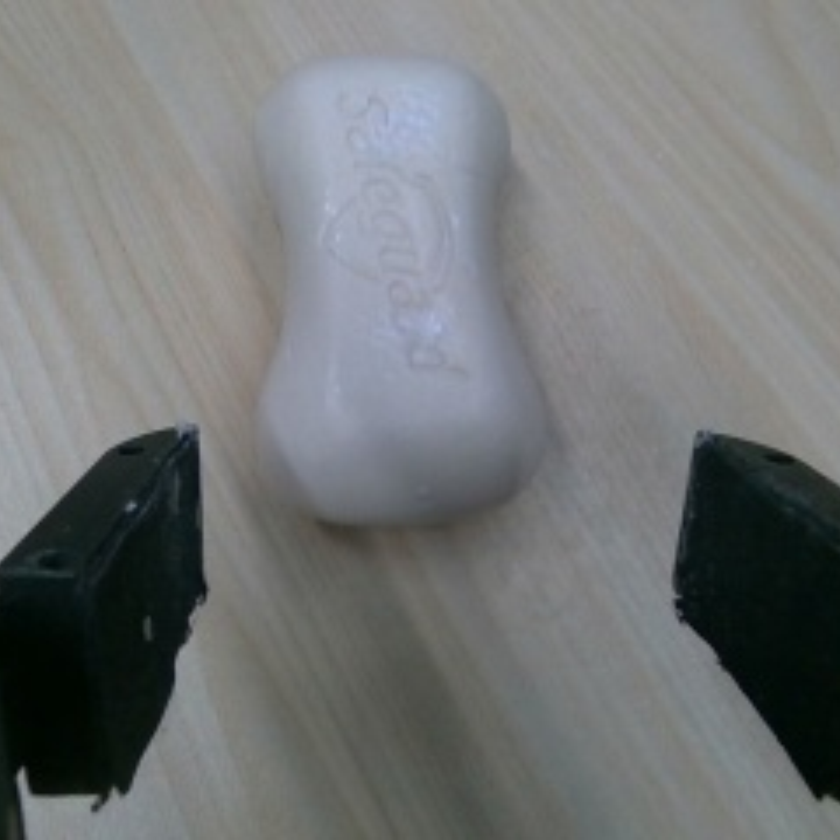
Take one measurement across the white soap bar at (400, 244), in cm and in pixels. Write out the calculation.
Actual size ≈ 8.7 cm
Edge pixels: (398, 57), (403, 522)
Size in pixels = √((403 − 398)² + (522 − 57)²) = 465 px
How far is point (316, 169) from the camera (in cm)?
13.7
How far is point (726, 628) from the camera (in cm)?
8.7
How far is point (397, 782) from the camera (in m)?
0.138
